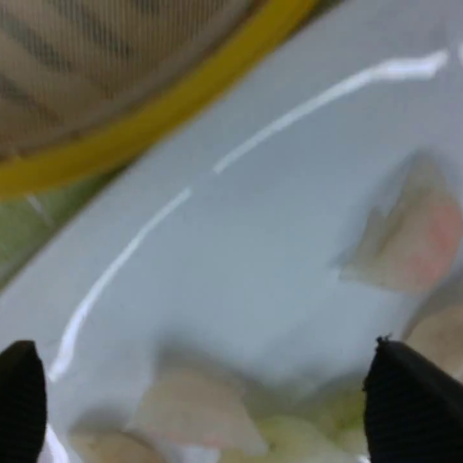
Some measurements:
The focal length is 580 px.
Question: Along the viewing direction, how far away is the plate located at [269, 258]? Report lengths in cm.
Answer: It's roughly 19 cm from the lens.

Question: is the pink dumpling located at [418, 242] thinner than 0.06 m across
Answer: yes

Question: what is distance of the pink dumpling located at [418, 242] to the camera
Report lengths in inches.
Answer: The pink dumpling located at [418, 242] sits about 8 in away.

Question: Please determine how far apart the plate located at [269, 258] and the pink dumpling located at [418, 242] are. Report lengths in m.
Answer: They're about 0.05 m apart.

